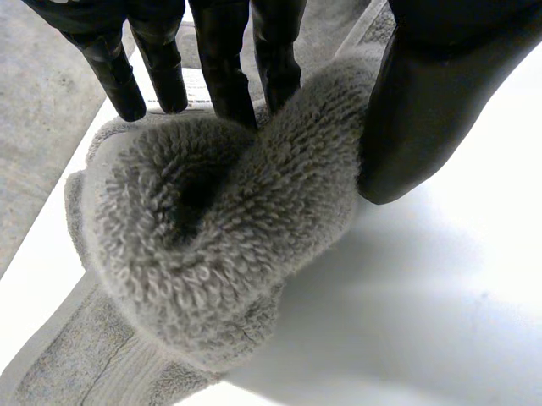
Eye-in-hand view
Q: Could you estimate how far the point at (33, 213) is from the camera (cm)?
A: It's 58.3 centimetres away.
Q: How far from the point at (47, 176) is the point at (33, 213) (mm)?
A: ~72 millimetres
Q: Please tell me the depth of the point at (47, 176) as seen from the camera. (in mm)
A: Maybe 604 millimetres.
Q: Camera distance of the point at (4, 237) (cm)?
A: Roughly 55.0 centimetres.
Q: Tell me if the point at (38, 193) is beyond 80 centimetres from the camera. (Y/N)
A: N
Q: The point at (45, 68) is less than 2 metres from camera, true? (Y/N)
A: Y
